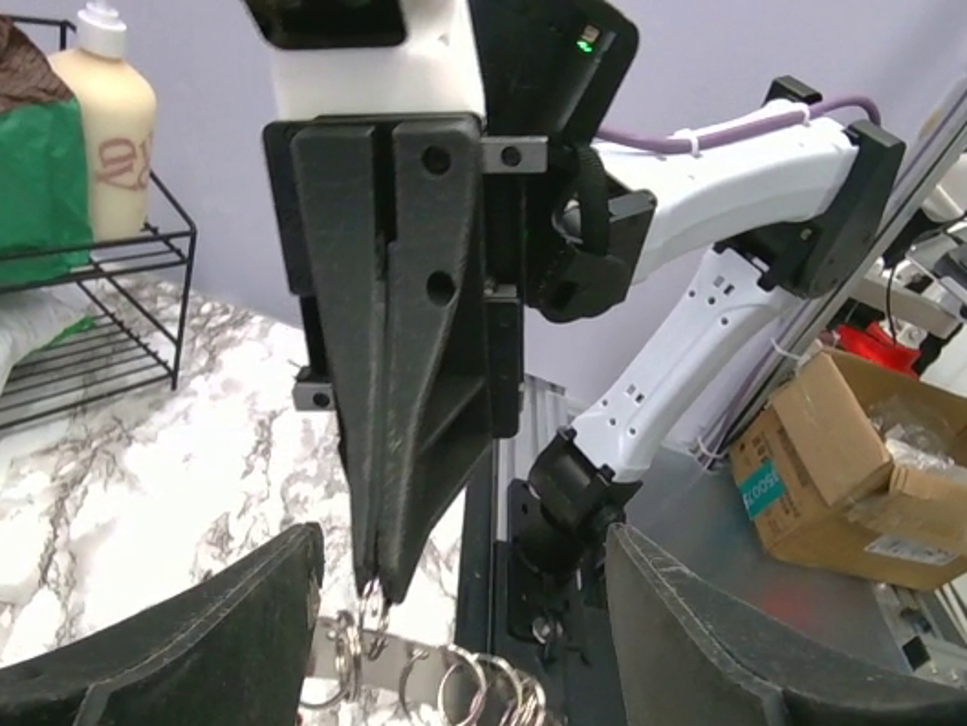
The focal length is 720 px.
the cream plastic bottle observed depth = 50.5 cm
